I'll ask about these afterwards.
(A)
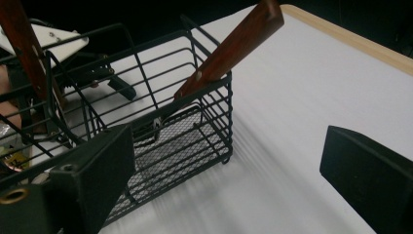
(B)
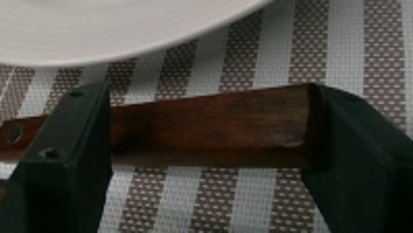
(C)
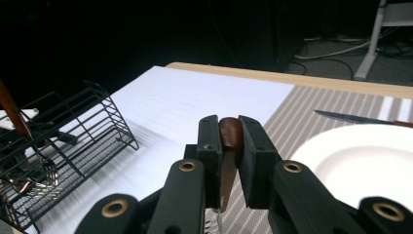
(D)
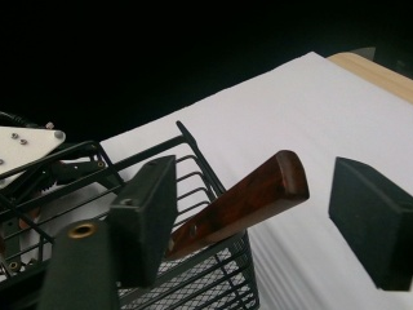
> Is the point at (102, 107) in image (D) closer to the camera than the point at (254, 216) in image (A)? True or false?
false
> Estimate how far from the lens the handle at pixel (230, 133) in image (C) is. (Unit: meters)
0.096 meters
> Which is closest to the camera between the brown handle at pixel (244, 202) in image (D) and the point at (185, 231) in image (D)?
the brown handle at pixel (244, 202) in image (D)
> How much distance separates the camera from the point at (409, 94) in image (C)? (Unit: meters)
0.364 meters
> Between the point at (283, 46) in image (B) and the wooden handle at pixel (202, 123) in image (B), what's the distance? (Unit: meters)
0.072 meters
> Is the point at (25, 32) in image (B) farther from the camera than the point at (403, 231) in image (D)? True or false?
true
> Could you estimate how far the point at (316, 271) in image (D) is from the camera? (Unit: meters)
0.224 meters
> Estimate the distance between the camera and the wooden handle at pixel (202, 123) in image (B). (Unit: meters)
0.097 meters
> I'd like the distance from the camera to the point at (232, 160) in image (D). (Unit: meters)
0.330 meters
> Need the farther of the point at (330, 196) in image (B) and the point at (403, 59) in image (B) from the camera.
the point at (403, 59) in image (B)
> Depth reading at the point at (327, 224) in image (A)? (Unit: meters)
0.193 meters
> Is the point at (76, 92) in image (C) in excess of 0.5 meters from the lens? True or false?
true
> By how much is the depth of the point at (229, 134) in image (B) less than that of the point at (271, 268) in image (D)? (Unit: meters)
0.142 meters
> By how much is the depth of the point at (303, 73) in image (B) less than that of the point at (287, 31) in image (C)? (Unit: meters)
1.497 meters
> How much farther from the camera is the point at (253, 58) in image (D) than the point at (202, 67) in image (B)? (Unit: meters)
0.842 meters
